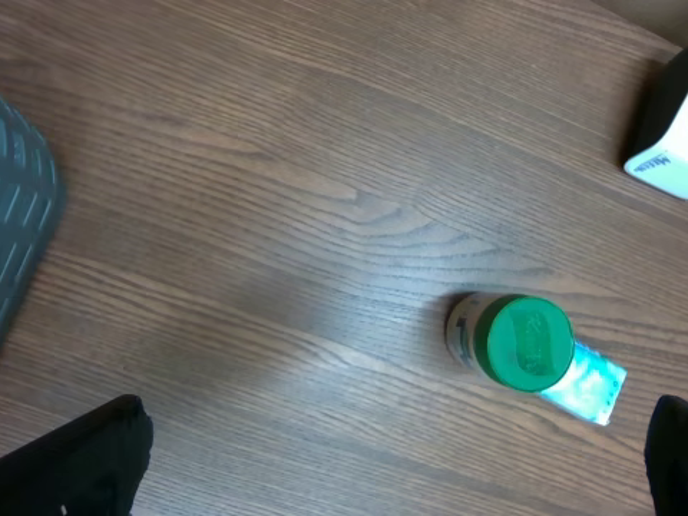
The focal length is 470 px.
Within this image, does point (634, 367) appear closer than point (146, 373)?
No

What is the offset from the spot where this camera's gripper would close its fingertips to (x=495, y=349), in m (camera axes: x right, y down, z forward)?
(0.094, 0.026, 0.207)

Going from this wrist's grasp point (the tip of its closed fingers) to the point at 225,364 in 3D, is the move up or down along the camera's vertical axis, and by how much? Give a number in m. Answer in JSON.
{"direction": "down", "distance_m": 0.048}

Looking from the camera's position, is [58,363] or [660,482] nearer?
[660,482]

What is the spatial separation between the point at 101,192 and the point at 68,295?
0.261 feet

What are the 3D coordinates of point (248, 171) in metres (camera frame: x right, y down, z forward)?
(-0.074, -0.068, 0.374)

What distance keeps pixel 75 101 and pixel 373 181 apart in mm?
233

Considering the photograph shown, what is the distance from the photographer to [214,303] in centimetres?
36.5

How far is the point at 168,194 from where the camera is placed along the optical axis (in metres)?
0.366

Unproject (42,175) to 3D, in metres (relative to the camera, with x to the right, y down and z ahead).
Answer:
(-0.183, -0.050, 0.296)

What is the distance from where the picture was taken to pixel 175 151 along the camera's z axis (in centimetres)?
36.8

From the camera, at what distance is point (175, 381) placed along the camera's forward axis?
1.178ft

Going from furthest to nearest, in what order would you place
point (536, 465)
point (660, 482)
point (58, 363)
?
1. point (536, 465)
2. point (58, 363)
3. point (660, 482)

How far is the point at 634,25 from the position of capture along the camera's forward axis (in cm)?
42.1

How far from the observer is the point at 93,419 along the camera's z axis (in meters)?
0.084

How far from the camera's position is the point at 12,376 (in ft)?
1.137

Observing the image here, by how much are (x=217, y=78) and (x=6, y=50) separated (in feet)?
0.488

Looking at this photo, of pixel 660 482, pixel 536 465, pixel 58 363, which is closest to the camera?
pixel 660 482

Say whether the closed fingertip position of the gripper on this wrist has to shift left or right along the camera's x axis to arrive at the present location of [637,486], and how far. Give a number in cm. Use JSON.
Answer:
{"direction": "right", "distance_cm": 4.7}

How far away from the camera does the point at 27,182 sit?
0.276m

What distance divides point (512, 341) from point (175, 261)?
0.253m

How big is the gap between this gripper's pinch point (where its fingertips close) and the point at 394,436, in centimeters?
30.5

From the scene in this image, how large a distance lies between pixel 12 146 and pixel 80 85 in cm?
13.3

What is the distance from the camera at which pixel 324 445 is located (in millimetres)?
369

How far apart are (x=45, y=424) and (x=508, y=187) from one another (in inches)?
15.94

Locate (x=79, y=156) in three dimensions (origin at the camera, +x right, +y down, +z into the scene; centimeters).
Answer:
(-19.6, -7.5, 35.9)

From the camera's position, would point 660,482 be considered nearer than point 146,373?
Yes
